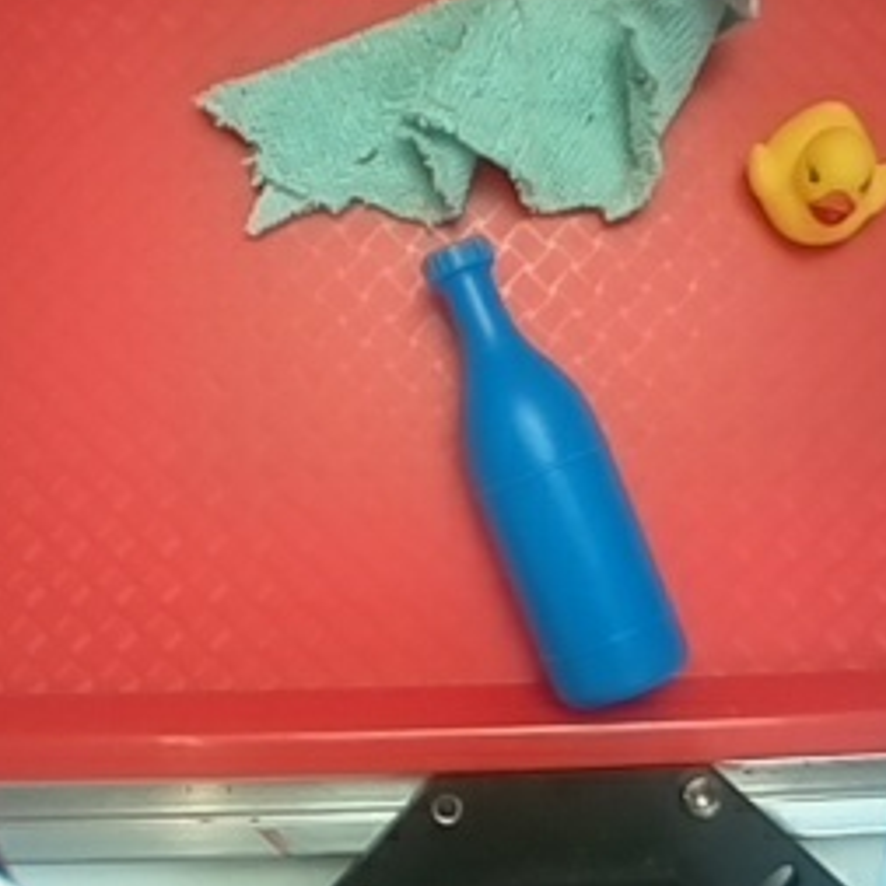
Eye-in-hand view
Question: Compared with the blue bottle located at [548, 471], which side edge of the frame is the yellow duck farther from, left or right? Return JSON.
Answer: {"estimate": "left"}

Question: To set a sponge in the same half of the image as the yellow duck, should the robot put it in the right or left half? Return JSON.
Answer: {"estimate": "right"}

